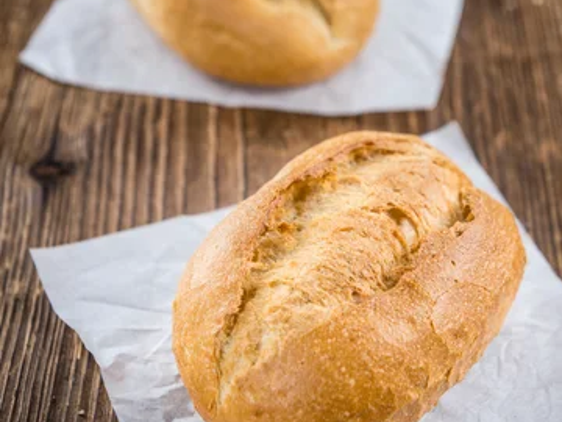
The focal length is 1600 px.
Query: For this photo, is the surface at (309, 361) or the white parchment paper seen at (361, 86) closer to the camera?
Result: The surface at (309, 361).
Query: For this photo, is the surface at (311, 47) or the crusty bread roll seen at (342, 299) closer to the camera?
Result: The crusty bread roll seen at (342, 299).
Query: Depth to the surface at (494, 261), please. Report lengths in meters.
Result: 0.440 meters.
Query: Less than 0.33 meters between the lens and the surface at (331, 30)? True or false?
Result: False.
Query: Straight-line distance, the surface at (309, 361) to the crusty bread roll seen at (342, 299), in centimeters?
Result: 1.9 centimeters.
